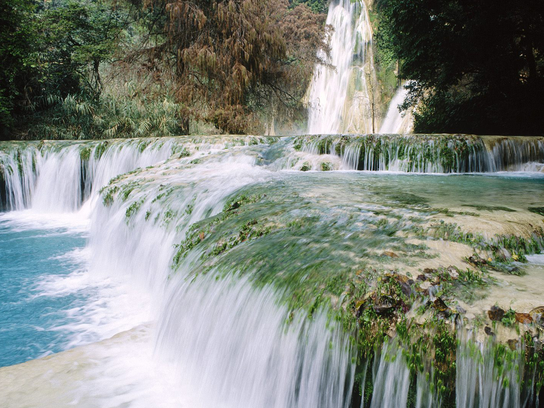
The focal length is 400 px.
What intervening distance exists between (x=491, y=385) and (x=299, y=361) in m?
1.00

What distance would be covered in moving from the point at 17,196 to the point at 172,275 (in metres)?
9.83

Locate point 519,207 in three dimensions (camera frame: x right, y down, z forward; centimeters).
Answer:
(259, 4, 430)

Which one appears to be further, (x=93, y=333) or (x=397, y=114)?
(x=397, y=114)

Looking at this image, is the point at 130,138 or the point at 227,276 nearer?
the point at 227,276

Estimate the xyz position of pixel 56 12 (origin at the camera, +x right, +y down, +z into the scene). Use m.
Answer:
(-9.61, -8.54, 17.80)

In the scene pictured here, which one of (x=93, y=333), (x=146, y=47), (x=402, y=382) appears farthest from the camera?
(x=146, y=47)

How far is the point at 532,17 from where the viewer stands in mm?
11415

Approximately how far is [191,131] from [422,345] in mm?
16562

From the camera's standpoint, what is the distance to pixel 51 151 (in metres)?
12.0

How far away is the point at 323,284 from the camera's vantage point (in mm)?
2593

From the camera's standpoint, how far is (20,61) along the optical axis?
15.0m

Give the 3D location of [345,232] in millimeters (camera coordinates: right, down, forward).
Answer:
(633, 243, 3470)

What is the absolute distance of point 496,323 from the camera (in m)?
2.07

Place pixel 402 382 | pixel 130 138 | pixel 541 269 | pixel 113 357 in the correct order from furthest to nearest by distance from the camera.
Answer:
pixel 130 138
pixel 113 357
pixel 541 269
pixel 402 382

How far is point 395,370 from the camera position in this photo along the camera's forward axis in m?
2.12

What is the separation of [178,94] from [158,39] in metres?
5.21

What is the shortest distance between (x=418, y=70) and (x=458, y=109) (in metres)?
2.04

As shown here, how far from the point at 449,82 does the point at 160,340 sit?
1422cm

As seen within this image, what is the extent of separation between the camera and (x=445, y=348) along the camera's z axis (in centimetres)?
206

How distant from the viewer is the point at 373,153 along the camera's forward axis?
361 inches

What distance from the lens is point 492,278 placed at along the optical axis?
2.55 metres

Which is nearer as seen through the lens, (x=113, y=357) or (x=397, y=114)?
(x=113, y=357)
